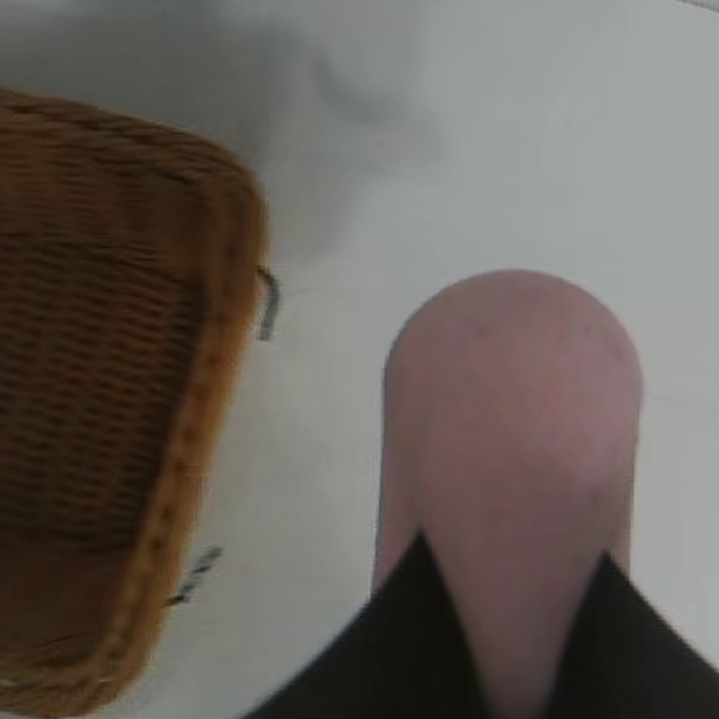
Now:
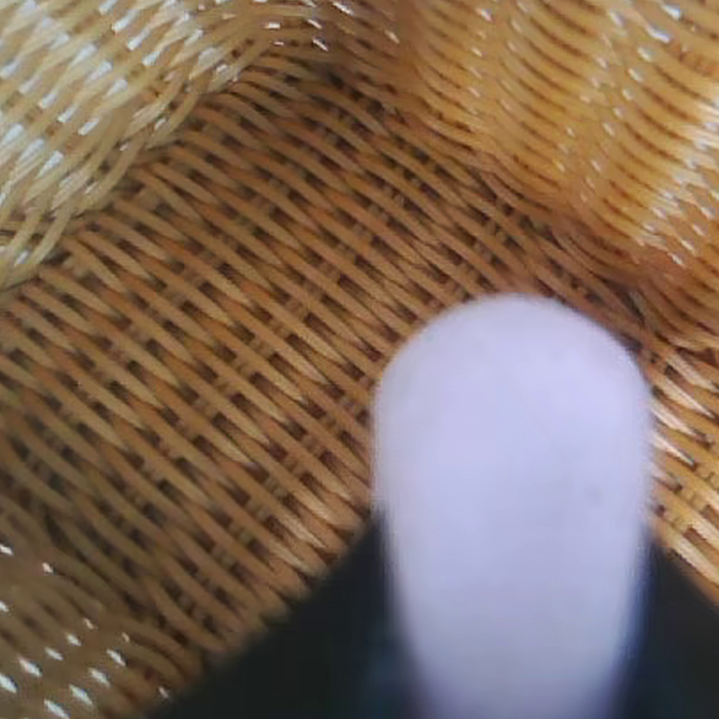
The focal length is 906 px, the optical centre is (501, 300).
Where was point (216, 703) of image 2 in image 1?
on the gripper
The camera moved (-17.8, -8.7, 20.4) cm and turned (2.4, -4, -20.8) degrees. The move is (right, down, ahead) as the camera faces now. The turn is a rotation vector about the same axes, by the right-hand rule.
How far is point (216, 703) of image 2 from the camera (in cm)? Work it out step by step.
In image 1: it moves with the camera, so can't triangulate
Depth ~ 6.8 cm
